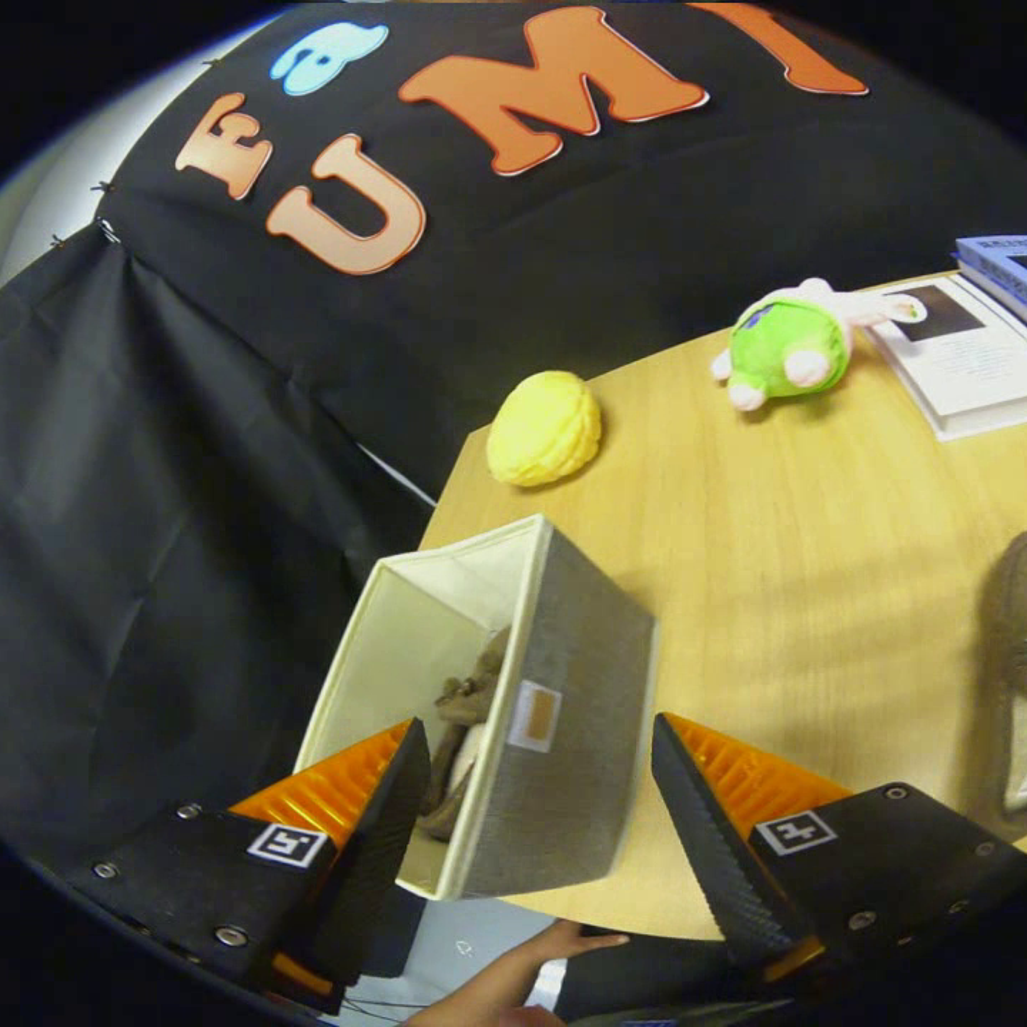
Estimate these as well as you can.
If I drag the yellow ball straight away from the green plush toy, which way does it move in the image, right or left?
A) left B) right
A
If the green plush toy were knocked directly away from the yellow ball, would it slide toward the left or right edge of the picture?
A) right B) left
A
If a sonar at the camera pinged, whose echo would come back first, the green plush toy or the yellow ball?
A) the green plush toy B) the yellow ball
A
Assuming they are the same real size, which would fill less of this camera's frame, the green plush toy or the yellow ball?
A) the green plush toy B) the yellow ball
B
